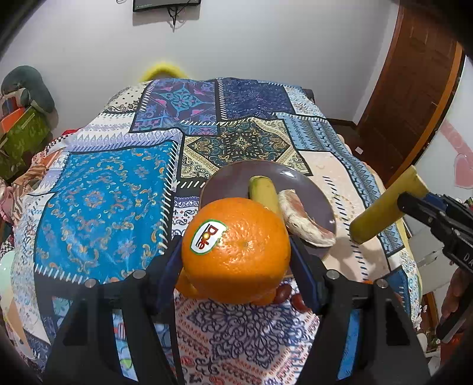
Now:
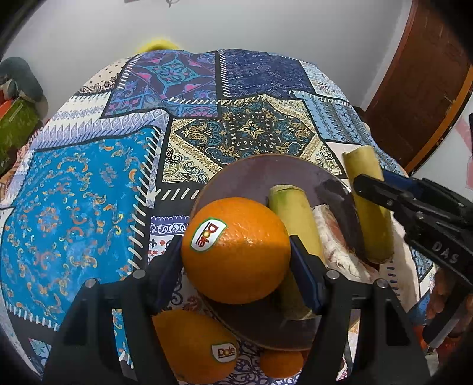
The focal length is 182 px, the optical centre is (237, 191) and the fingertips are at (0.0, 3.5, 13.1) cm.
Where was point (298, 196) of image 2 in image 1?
[265, 181]
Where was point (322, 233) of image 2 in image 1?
[282, 205]
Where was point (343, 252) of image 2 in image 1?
[297, 216]
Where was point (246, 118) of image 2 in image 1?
[238, 135]
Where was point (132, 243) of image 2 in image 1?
[163, 210]
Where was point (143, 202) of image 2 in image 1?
[169, 188]
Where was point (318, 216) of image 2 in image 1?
[282, 195]
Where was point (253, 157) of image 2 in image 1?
[242, 162]
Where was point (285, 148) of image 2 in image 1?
[265, 156]
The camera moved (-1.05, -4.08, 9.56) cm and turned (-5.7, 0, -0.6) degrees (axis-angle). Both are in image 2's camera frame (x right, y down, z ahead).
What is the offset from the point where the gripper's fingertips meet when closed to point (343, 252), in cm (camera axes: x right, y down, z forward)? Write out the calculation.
In image 1: (297, 216)
Lens distortion: too large to triangulate
Estimated depth ≈ 12.5 cm
Right of the camera ≈ 8.7 cm
Down from the camera ≈ 5.0 cm
Offset = (right, down, depth) − fingertips = (8.7, 5.0, 12.5) − (0.0, 3.5, 13.1) = (8.7, 1.5, -0.6) cm
Would the fingertips close on that exact spot? no
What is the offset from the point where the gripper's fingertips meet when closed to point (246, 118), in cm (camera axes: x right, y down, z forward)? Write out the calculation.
In image 1: (238, 135)
Lens distortion: small
Corrected for the turn = (238, 135) rotated by (5.7, 0, 0.6) degrees = (239, 114)
Disparity in x = 239 − 246 = -7 px, too small to triangulate
Estimated depth ≈ 25.6 cm
Right of the camera ≈ 1.3 cm
Down from the camera ≈ -10.8 cm
Offset = (right, down, depth) − fingertips = (1.3, -10.8, 25.6) − (0.0, 3.5, 13.1) = (1.3, -14.3, 12.5) cm
Would the fingertips close on that exact spot? no
